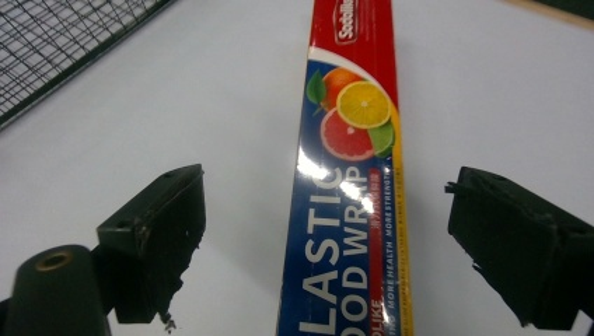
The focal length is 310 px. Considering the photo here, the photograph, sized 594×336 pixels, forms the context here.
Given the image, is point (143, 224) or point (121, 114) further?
point (121, 114)

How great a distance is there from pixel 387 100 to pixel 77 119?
22.6 cm

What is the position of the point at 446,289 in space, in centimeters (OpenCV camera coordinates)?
(8.4, 6.9, 17.0)

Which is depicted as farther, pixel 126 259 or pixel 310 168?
pixel 310 168

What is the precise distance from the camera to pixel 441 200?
19.4 centimetres

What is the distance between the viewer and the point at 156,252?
2.66 inches

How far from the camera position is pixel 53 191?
20.4 cm

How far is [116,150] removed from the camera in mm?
217

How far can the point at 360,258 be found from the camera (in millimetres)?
126

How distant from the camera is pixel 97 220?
0.19 meters

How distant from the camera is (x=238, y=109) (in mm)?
231

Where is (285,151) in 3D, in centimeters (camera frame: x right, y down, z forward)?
(-0.8, -1.1, 21.3)

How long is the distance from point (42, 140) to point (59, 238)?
8.2 cm

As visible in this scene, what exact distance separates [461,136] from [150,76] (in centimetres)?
24.5

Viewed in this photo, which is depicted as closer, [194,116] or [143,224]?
[143,224]

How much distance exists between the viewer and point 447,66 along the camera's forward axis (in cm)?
24.4

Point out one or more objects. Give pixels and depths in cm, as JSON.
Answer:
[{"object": "box", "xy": [349, 210], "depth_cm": 13.6}]

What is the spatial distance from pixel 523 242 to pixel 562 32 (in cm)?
28.7
